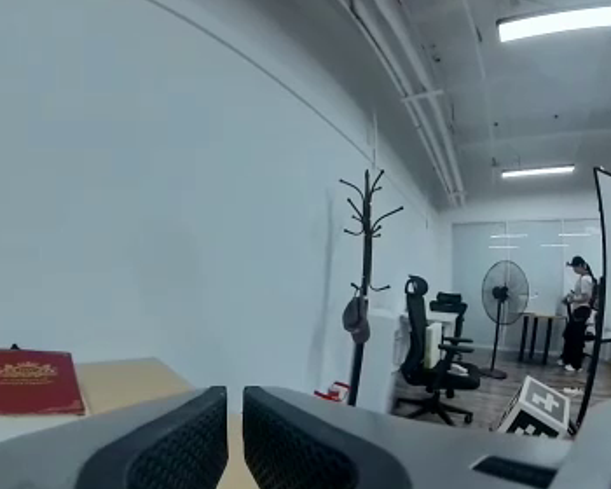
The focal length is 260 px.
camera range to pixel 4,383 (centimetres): 18
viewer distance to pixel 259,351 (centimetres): 112
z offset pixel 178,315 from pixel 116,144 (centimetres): 16
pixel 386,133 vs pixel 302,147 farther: pixel 386,133
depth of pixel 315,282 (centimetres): 150
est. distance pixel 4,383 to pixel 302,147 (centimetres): 153
